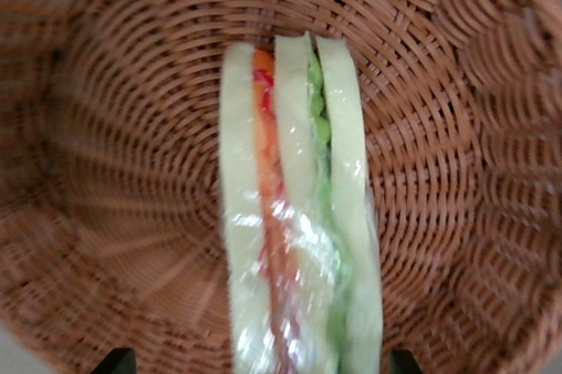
To line up with the sandwich near column 294, row 269, the gripper must shift right.
Centering the tool tip on the basket near column 470, row 168 calls for a sideways translation of 9.1 cm right.
Counting only the direction the gripper points, the basket near column 470, row 168 is ahead of the jaw tips by 4.1 cm.
